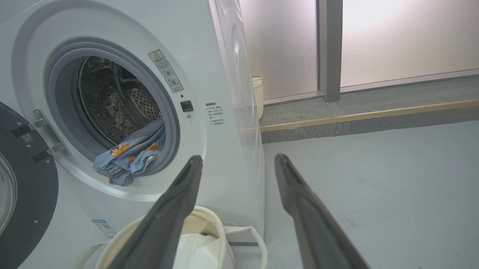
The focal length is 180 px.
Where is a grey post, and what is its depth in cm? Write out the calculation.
Position in the image: (329, 49)
Endpoints: (317, 51), (341, 51)
Apparent span = 341 - 317 = 24 px
Actual span ≈ 14.0 cm
Depth = focal length * actual span / apparent span = 180 * 14.0 / 24 = 105.0 cm
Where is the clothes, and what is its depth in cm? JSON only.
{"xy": [130, 157], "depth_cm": 49.1}
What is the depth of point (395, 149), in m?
0.854
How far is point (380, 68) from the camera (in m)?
1.134
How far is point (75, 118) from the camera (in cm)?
47.9
